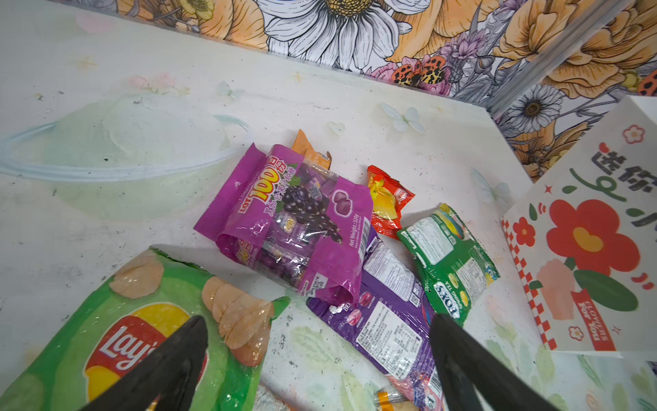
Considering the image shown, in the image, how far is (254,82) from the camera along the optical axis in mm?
419

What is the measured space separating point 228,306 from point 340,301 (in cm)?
12.0

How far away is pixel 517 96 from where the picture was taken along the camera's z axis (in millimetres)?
687

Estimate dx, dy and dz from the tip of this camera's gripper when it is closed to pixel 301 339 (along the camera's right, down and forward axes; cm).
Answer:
(-2.1, 9.0, 15.1)

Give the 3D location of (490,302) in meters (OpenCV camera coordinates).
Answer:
(0.257, 0.147, 0.350)

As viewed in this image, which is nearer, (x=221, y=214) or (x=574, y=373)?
(x=221, y=214)

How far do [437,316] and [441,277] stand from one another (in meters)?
0.244

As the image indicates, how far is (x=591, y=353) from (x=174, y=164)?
1.848 feet

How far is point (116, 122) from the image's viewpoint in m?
0.300

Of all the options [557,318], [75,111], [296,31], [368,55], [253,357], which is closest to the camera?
[253,357]

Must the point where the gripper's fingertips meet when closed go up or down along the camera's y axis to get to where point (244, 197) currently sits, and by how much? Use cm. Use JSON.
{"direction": "up", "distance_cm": 5.2}

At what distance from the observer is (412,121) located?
0.527 metres

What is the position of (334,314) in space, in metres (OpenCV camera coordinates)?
(0.015, 0.121, 0.258)

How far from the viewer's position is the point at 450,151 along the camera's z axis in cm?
51.6

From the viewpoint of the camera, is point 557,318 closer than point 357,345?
No

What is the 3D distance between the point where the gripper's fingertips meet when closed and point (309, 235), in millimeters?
137

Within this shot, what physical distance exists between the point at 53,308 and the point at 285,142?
301 millimetres

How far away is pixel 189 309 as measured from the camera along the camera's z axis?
18.5 centimetres

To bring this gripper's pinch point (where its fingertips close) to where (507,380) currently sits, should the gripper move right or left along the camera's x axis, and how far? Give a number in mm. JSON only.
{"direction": "right", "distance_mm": 51}

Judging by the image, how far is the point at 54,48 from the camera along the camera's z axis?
12.90 inches

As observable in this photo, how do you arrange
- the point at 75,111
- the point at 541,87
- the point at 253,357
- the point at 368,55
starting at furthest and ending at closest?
1. the point at 541,87
2. the point at 368,55
3. the point at 75,111
4. the point at 253,357

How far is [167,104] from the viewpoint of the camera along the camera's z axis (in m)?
0.338

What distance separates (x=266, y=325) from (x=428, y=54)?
0.652 meters

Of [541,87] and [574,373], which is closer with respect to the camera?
[574,373]

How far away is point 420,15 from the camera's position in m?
0.493

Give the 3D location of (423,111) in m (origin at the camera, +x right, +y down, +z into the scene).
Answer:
(0.250, -0.202, 0.565)

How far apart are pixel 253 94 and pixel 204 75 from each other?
8.4 centimetres
